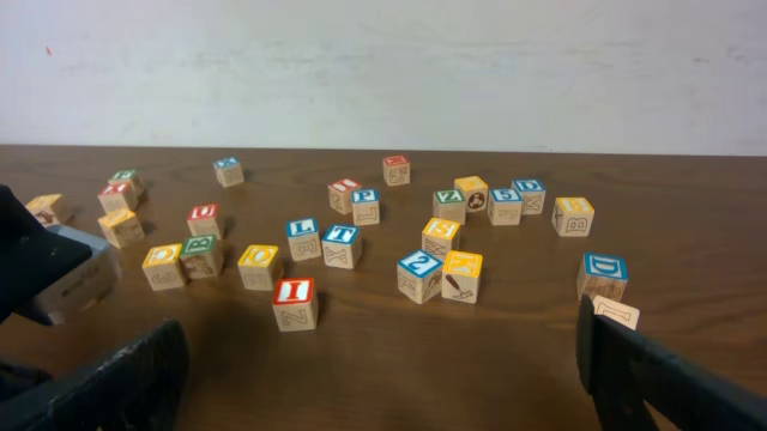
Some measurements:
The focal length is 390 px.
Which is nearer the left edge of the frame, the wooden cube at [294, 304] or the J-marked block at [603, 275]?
the wooden cube
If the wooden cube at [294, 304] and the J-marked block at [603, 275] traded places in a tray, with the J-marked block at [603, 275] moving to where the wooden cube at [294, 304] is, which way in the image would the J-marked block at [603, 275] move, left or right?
left
